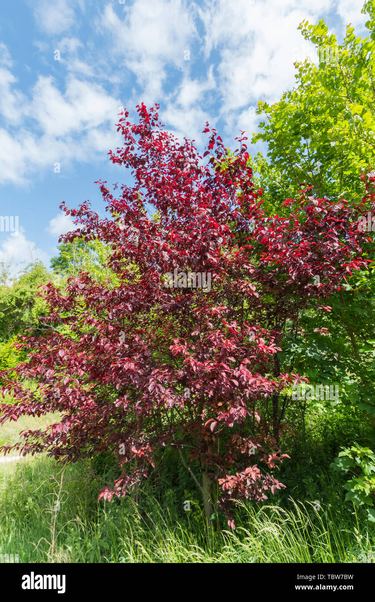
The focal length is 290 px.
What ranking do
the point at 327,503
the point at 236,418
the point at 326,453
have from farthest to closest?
the point at 326,453 > the point at 327,503 > the point at 236,418

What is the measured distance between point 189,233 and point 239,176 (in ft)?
3.36

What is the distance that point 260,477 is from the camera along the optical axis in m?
2.67

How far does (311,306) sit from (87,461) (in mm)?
3862

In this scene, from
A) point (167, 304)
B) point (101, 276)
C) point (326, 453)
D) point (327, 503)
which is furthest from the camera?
point (101, 276)

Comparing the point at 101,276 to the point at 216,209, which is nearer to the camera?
the point at 216,209

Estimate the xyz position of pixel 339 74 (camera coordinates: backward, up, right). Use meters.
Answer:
(-3.46, 2.69, 1.81)

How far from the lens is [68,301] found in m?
3.27

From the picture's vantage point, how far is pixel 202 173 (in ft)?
10.6

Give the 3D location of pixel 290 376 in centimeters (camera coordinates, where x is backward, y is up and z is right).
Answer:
(-311, -81, 110)

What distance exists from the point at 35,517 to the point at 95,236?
378cm

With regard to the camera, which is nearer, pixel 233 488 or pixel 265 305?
pixel 233 488

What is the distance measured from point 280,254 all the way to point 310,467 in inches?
114

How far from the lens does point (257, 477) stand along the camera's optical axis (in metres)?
2.51

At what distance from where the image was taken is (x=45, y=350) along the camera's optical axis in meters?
3.20

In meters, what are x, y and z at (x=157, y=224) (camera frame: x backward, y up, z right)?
(-3.21, 0.85, -0.33)

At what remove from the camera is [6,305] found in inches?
550

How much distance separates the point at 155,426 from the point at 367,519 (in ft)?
7.12

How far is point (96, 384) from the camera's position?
124 inches

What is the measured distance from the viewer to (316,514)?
302cm

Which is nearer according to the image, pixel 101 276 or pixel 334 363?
pixel 334 363

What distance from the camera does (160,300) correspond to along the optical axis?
9.44 feet
